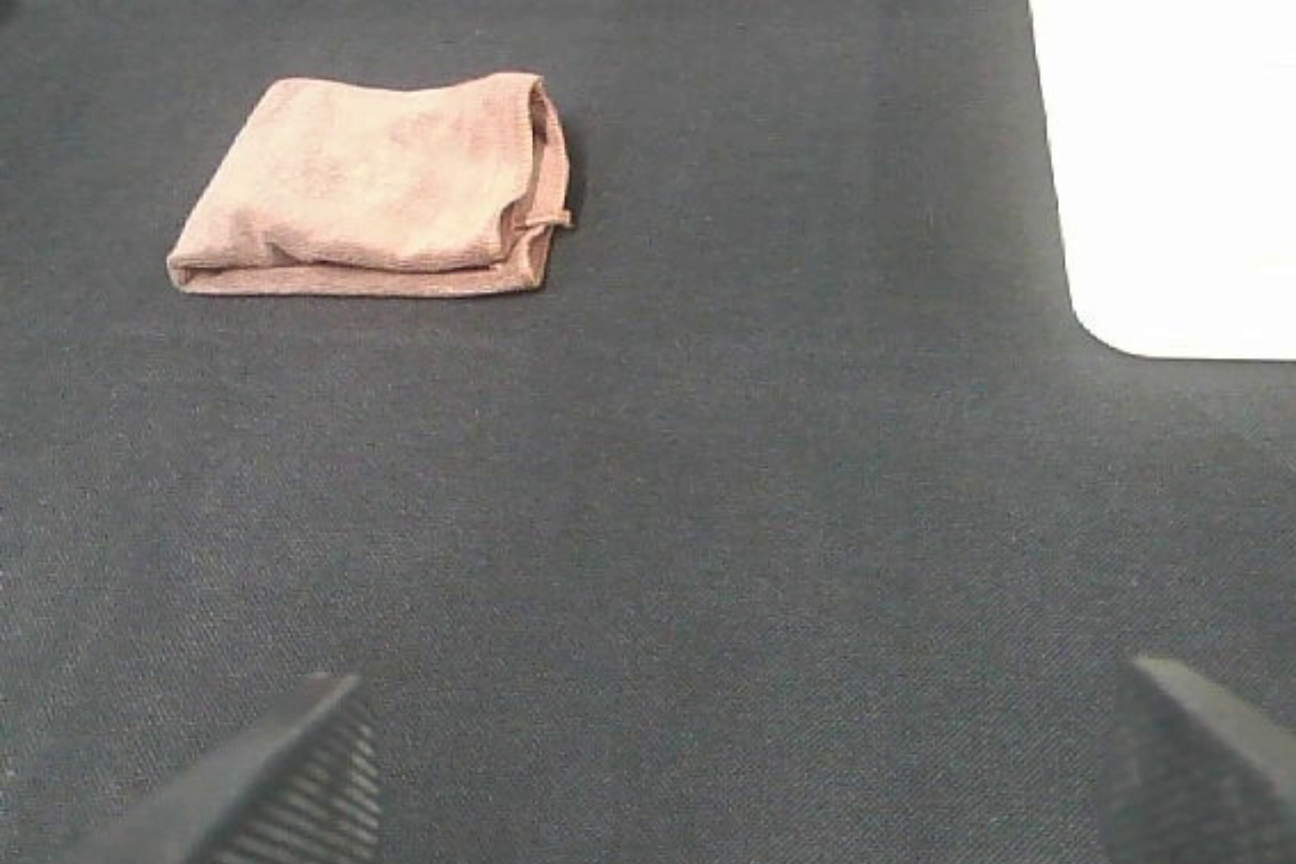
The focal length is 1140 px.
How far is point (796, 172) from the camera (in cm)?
56.1
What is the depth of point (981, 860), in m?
0.35
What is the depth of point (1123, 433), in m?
0.45
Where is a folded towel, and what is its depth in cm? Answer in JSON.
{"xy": [371, 186], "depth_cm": 53.1}
